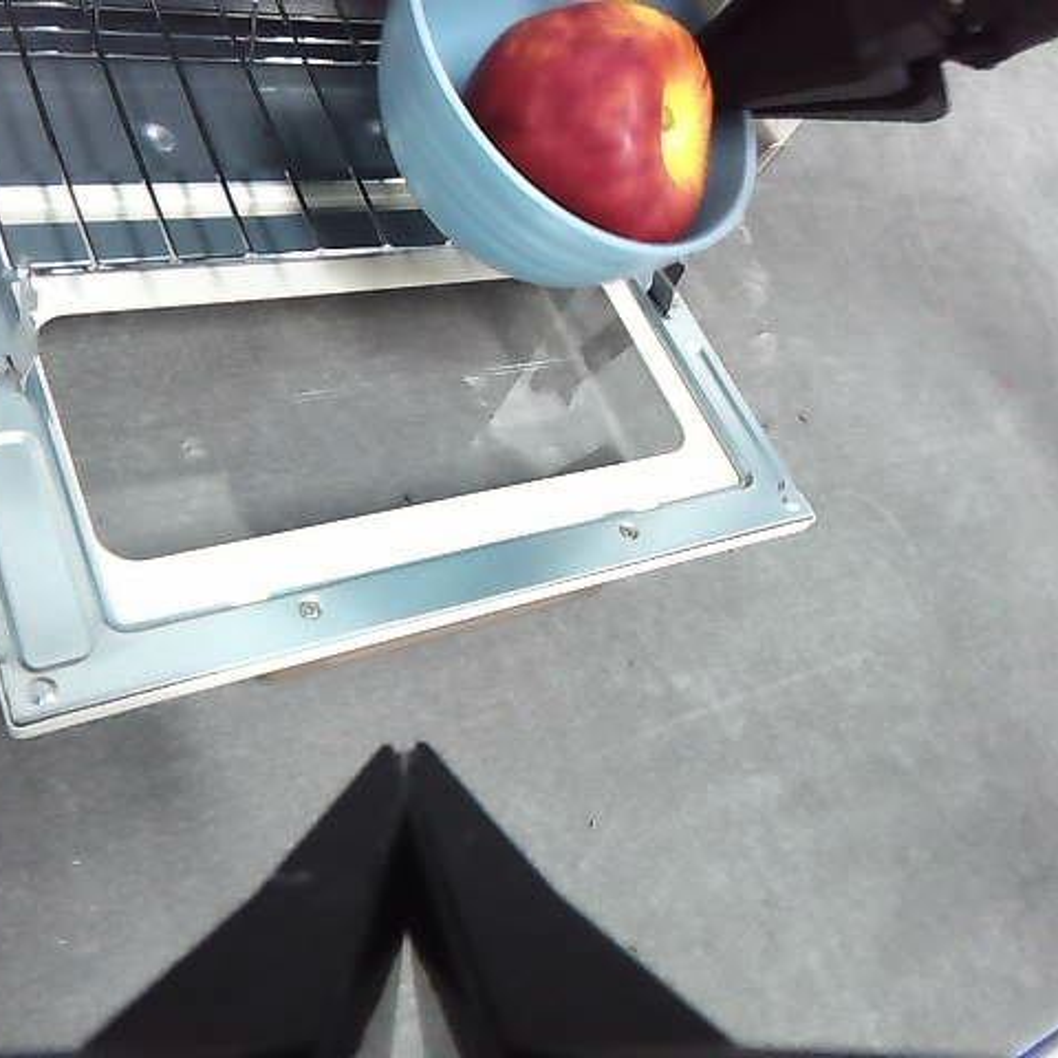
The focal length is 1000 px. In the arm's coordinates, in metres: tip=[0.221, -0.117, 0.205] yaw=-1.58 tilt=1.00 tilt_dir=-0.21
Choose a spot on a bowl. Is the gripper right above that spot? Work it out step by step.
Bowl: at (503, 212)
Going straight down, the gripper lands at: (199, 1029)
Gap right in the picture ~ 0.045 m
Gap up in the picture ~ 0.193 m
Picture right, in the arm's axes = (cos(yaw), sin(yaw)) = (cos(-1.58), sin(-1.58)) = (-0.009, -1.000)
Picture up, in the arm's axes = (-sin(yaw), cos(yaw)) = (1.000, -0.009)
Move = gap right * picture right + gap up * picture up = 0.045 * (-0.009, -1.000) + 0.193 * (1.000, -0.009) = (0.193, -0.047) m
Goal = tip + move = (0.221, -0.117) + (0.193, -0.047) = (0.414, -0.164) m
Distance to move = sqrt(0.193**2 + (-0.047)**2) = 0.199 m
Lined up (within 0.02 m)? 0.199 >= 0.02, so no
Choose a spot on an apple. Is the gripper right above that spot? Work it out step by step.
Apple: at (594, 115)
Going straight down, the gripper lands at: (199, 1029)
Gap right in the picture ~ 0.066 m
Gap up in the picture ~ 0.217 m
Picture right, in the arm's axes = (cos(yaw), sin(yaw)) = (cos(-1.58), sin(-1.58)) = (-0.009, -1.000)
Picture up, in the arm's axes = (-sin(yaw), cos(yaw)) = (1.000, -0.009)
Move = gap right * picture right + gap up * picture up = 0.066 * (-0.009, -1.000) + 0.217 * (1.000, -0.009) = (0.216, -0.068) m
Goal = tip + move = (0.221, -0.117) + (0.216, -0.068) = (0.437, -0.185) m
Distance to move = sqrt(0.216**2 + (-0.068)**2) = 0.226 m
Lined up (within 0.02 m)? 0.226 >= 0.02, so no
